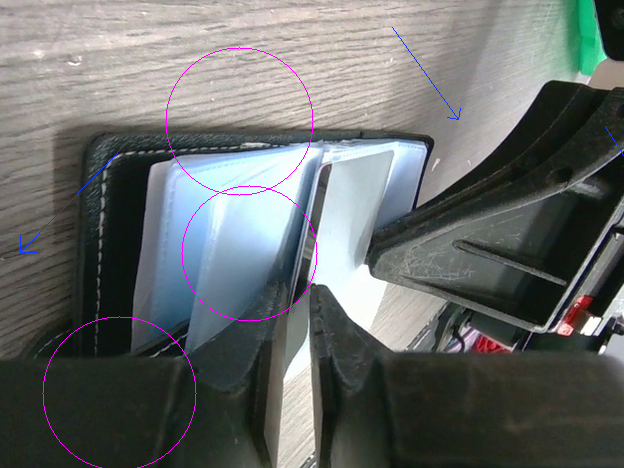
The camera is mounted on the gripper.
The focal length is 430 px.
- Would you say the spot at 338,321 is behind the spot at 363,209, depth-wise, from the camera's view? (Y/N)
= N
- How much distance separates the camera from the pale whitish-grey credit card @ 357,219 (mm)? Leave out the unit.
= 165
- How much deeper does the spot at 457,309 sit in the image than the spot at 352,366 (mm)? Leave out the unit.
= 383
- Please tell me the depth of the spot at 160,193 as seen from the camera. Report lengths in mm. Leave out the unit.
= 92
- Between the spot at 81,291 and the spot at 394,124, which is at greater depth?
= spot at 394,124
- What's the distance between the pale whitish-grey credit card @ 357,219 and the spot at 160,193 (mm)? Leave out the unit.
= 89
